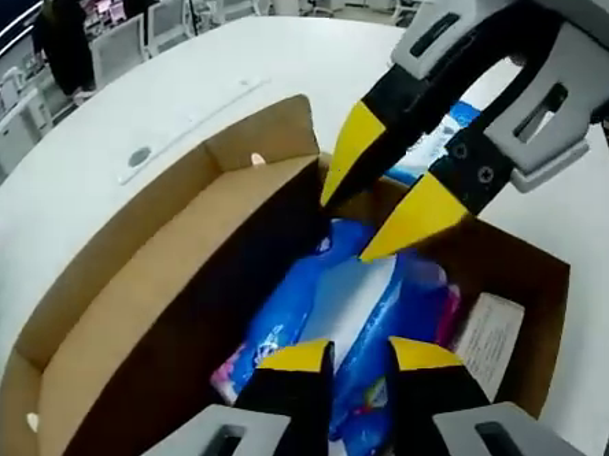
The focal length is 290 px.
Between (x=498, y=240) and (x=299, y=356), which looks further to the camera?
(x=498, y=240)

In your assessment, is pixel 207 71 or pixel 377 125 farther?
pixel 207 71

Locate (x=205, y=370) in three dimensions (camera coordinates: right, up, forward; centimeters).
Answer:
(-6.0, -8.1, 14.6)

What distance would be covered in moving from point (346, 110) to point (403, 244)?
0.297 m

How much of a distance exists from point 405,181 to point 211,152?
184 mm

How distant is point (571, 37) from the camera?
4.7 centimetres

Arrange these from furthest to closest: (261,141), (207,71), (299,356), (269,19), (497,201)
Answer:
1. (269,19)
2. (207,71)
3. (497,201)
4. (261,141)
5. (299,356)

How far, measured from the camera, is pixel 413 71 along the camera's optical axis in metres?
0.091

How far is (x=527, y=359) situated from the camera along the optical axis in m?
0.094

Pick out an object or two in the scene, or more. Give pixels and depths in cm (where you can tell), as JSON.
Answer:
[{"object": "opened shoe box", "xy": [118, 338]}, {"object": "blue soft pack", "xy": [351, 311], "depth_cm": 12.8}]

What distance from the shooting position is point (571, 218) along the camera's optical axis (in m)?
0.201

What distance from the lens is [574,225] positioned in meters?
0.196

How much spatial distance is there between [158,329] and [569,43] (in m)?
0.194

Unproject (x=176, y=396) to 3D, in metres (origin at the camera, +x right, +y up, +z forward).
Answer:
(-0.077, -0.093, 0.131)

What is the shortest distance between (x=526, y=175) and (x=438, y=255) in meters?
0.083

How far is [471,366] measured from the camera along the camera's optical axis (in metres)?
0.102

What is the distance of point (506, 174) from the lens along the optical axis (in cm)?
7.4

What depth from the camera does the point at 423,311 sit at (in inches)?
5.12
